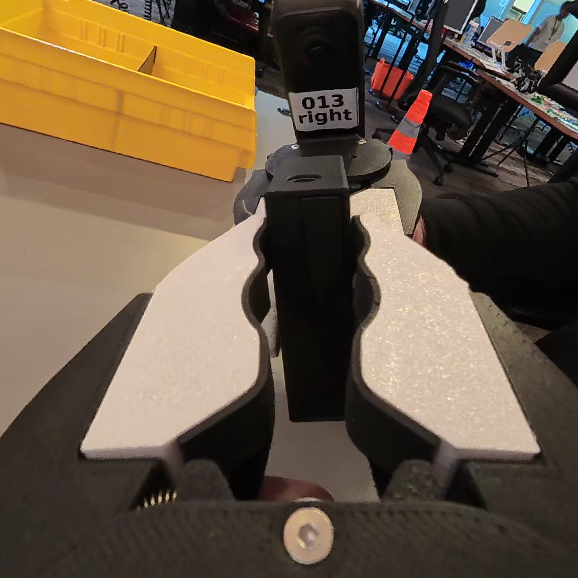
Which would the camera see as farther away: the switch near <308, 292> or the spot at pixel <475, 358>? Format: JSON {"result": "switch near <308, 292>"}
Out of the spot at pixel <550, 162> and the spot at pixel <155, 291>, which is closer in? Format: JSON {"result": "spot at pixel <155, 291>"}
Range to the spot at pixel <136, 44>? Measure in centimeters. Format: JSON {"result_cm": 55.2}
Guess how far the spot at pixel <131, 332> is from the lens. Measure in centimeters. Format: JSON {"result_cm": 8.6}
